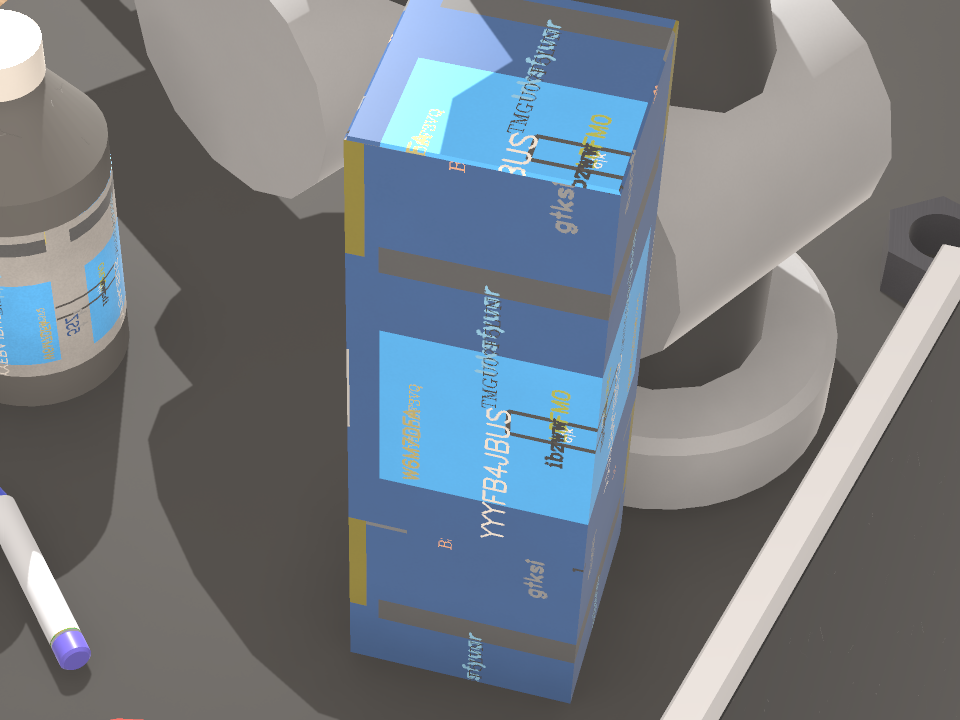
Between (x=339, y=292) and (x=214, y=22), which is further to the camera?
(x=339, y=292)

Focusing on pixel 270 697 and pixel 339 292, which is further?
pixel 339 292

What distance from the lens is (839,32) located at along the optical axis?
29.63 inches

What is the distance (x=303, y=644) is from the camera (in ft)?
2.51

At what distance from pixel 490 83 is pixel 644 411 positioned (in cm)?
19.8

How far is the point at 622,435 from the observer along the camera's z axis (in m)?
0.73

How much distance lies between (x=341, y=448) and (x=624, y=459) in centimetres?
11.3

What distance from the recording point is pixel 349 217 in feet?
2.05

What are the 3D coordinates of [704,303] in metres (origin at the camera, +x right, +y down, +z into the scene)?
(0.069, -0.017, 0.736)

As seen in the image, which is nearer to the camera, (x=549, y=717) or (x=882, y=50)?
(x=549, y=717)

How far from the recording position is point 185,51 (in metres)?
0.79

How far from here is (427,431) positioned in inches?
26.63

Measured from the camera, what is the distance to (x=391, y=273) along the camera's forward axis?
635 millimetres

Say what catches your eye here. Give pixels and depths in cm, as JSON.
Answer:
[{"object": "box", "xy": [497, 328], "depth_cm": 63.9}]

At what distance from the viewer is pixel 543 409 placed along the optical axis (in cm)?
65.7

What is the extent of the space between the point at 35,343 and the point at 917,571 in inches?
12.94

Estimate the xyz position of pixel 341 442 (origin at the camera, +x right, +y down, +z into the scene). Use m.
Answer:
(-0.047, 0.028, 0.823)

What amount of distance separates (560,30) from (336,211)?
0.28m
